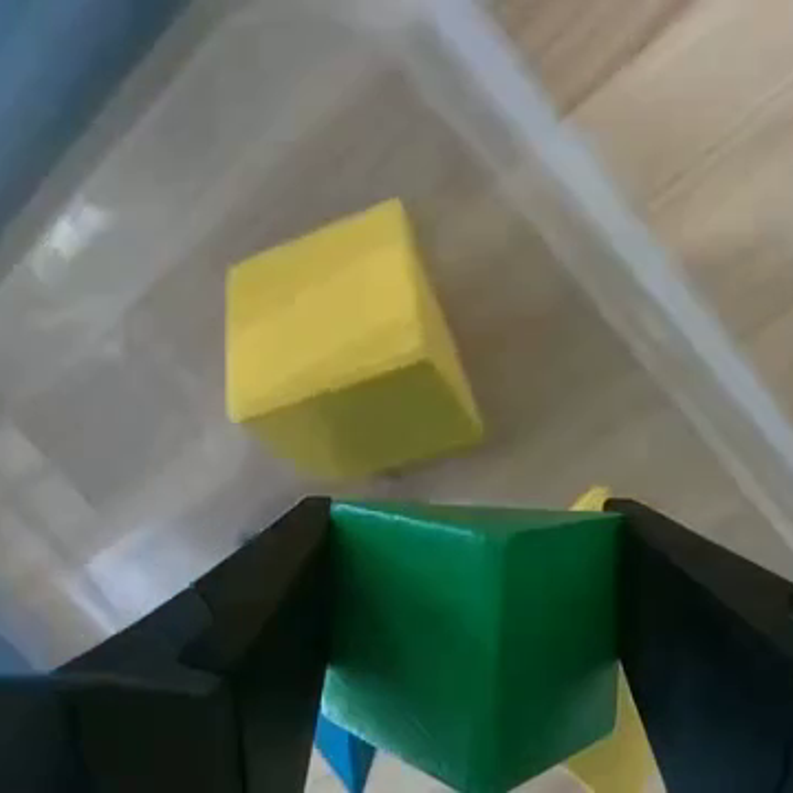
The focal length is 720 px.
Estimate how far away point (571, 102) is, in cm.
10.0
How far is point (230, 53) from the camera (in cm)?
10.6
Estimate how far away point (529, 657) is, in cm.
8.1
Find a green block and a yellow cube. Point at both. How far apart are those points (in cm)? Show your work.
Green block: pixel (472, 672), depth ~ 7.9 cm
Yellow cube: pixel (349, 388), depth ~ 9.7 cm
Gap in the image plane ~ 3.5 cm
Depth gap = 9.7 - 7.9 = 1.8 cm
Straight-line distance = sqrt(gap in the image plane**2 + depth gap**2) = sqrt(3.5**2 + 1.8**2) = 3.9 cm
